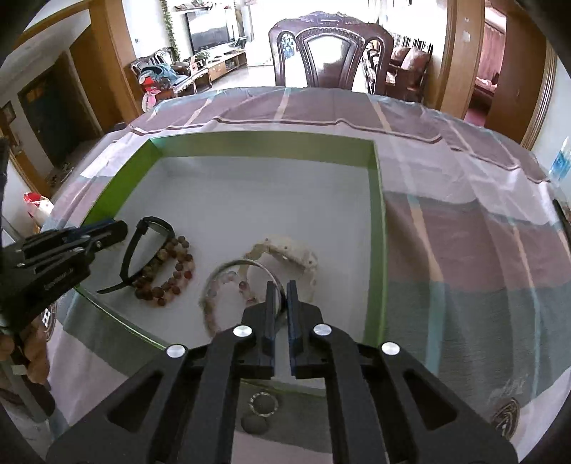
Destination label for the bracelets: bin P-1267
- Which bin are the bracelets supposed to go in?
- The bracelets should go in bin P-1267.
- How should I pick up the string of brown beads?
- Grip it gently by a few beads and lift slowly so the string isn't stretched or snapped.
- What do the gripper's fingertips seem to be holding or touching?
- They seem to be touching a thin, shiny ring-shaped band.
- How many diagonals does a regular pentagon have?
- A regular pentagon has five diagonals.
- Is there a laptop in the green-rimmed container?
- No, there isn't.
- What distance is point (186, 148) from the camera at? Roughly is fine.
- about 0.24 metres
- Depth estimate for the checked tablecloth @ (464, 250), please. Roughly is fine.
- about 0.18 metres
